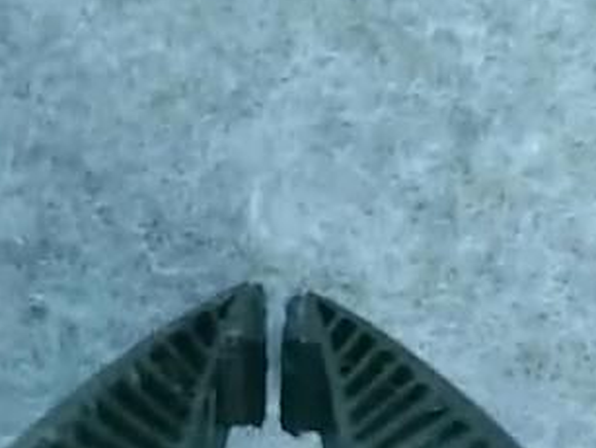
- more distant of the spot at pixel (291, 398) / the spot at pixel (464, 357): the spot at pixel (464, 357)
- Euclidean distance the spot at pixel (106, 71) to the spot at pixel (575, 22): 8 cm
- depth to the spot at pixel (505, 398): 15 cm
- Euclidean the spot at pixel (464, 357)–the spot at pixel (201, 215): 5 cm
